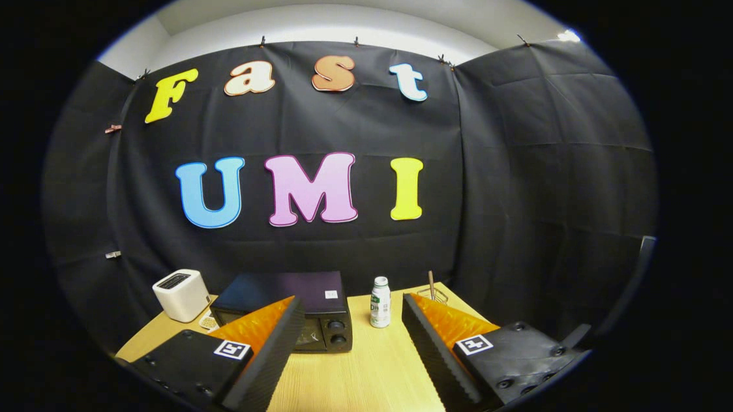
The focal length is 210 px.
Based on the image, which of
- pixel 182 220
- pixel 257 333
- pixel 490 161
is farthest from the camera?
pixel 490 161

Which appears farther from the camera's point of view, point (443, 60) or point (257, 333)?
point (443, 60)

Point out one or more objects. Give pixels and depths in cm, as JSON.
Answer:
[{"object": "small square black-and-white marker tag", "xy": [232, 349], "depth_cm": 5.4}]

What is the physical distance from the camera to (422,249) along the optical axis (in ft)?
3.374

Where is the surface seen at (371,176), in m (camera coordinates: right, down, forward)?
(0.023, -0.152, 0.946)

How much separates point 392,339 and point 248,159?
36.52 inches

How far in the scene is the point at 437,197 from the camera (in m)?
1.054

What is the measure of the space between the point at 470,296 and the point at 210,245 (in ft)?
4.446

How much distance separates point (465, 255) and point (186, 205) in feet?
4.678

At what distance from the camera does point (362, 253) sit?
0.934m

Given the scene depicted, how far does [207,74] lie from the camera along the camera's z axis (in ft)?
2.249

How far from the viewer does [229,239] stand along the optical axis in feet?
2.533

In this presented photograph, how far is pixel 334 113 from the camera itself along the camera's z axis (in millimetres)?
903

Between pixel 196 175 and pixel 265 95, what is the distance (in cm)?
53.3

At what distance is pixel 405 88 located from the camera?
40.85 inches

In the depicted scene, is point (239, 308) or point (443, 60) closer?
point (239, 308)

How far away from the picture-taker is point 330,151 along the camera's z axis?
898 mm

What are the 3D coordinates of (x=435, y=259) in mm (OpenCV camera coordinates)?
(366, 323, 1058)
